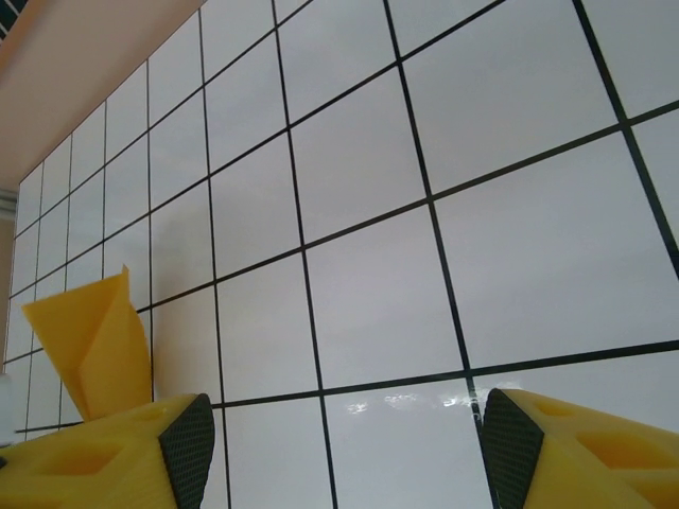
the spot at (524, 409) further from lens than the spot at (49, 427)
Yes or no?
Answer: No.
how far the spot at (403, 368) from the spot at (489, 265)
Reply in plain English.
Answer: The distance separating the spot at (403, 368) and the spot at (489, 265) is roughly 3.0 inches.
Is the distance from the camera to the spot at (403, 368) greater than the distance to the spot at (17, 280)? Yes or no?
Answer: No.
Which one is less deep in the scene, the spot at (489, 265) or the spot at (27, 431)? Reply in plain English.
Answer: For the spot at (489, 265) versus the spot at (27, 431), closer to the camera is the spot at (489, 265).
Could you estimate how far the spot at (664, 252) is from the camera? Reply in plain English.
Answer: Looking through the camera, the spot at (664, 252) is about 7.0 inches away.
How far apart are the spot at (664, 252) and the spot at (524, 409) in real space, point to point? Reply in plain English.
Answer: From the spot at (664, 252) to the spot at (524, 409) it is 5.9 inches.
